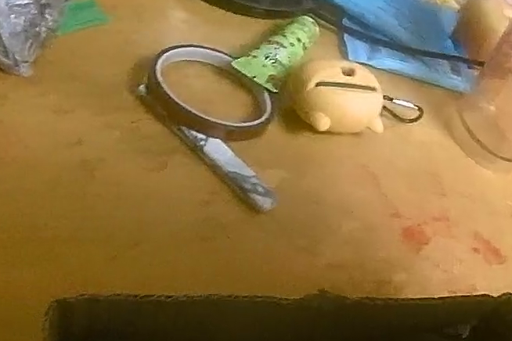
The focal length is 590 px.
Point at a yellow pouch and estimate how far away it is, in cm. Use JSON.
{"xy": [336, 96], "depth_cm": 35.2}
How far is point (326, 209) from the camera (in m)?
0.34
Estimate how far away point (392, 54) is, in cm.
43.7
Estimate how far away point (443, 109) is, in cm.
43.4
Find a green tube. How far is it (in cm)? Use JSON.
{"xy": [279, 52], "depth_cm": 38.5}
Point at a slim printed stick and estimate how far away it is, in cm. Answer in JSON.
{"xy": [232, 169], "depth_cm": 32.9}
